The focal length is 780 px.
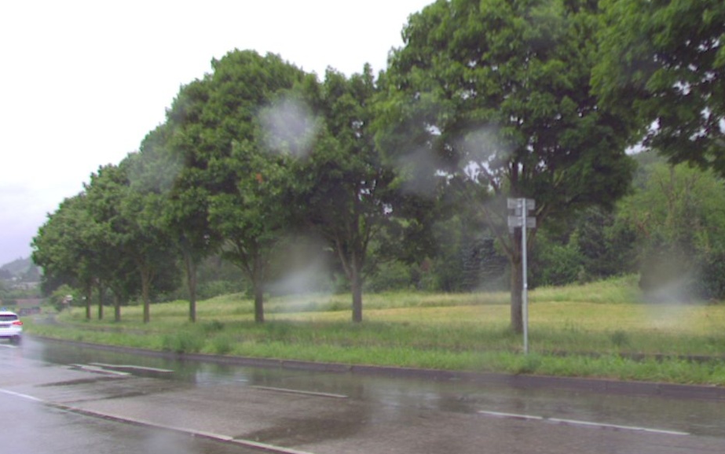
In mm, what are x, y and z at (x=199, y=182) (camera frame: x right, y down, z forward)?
(-7049, -1870, 36642)

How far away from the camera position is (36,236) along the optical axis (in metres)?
81.3

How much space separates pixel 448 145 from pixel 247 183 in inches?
385

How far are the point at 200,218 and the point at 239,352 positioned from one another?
14516 mm

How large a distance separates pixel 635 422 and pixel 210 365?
14.4m

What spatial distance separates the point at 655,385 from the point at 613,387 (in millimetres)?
724

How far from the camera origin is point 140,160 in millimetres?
46412

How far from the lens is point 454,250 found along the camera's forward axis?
30.1 m

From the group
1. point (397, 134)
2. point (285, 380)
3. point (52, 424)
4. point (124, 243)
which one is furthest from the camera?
point (124, 243)

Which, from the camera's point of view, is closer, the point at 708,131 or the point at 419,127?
the point at 708,131

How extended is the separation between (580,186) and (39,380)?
13276 millimetres

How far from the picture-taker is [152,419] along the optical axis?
438 inches

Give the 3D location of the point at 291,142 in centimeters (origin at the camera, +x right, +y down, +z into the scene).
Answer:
(-254, -299, 3018)

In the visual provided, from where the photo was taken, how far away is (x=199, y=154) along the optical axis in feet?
121

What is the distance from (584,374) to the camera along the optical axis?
13.0 meters

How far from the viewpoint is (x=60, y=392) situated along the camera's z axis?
1559 cm

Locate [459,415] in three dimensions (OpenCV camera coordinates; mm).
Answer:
(1920, 3647, 15357)

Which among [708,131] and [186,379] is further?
[186,379]

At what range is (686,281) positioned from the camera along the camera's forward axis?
48.9 meters

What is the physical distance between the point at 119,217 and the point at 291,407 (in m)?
43.8

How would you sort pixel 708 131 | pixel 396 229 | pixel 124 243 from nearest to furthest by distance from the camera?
pixel 708 131 < pixel 396 229 < pixel 124 243

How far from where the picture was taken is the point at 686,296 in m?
47.9

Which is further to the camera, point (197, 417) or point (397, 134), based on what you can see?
point (397, 134)
